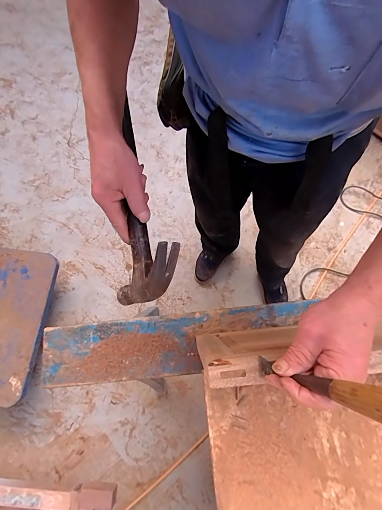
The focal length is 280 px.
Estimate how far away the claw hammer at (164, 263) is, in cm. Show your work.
Edge pixels: (126, 94), (119, 303)
Actual size across the line of sight ≈ 27.8 cm
Apparent size = √((126 - 119)² + (303 - 94)²) = 209 px
Depth = focal length · actual size / apparent size = 280 · 27.8 / 209 = 37.2 cm
